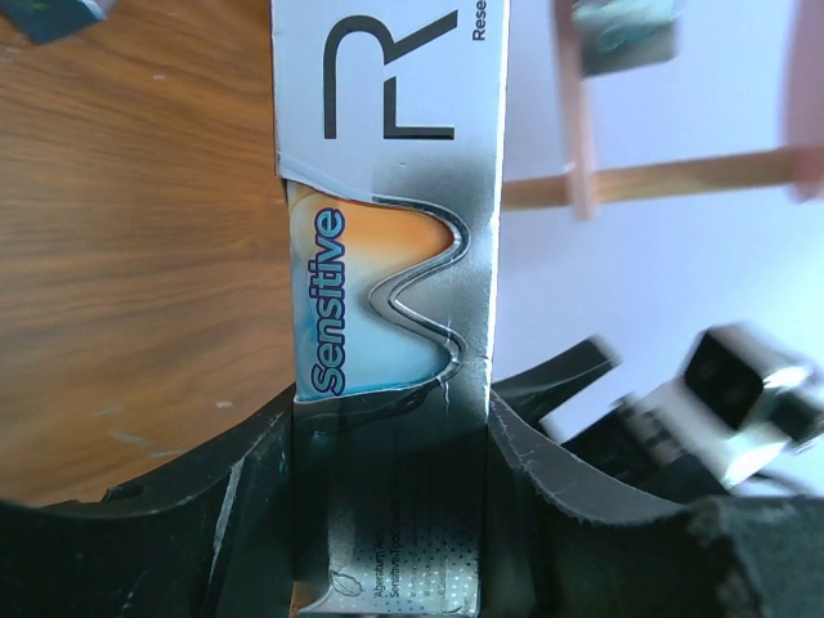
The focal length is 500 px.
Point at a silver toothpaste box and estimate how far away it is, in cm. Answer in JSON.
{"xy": [390, 86], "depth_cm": 10.2}
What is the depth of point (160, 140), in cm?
25.0
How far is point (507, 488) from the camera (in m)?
0.087
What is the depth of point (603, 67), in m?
0.263
